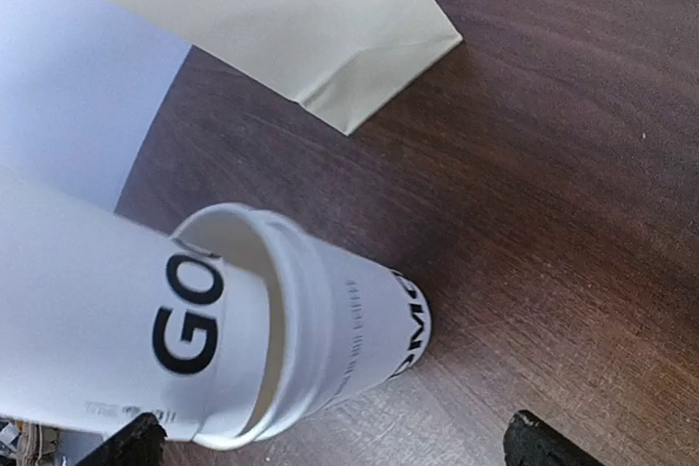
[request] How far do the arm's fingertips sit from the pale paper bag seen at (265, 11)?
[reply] Around 0.203 m to the pale paper bag seen at (265, 11).
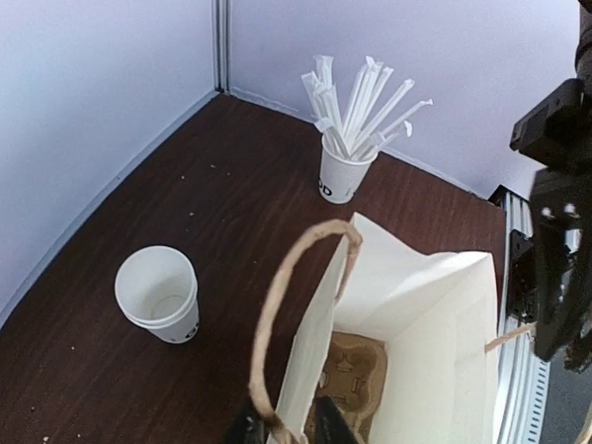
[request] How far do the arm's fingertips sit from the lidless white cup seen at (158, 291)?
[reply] Around 0.321 m to the lidless white cup seen at (158, 291).
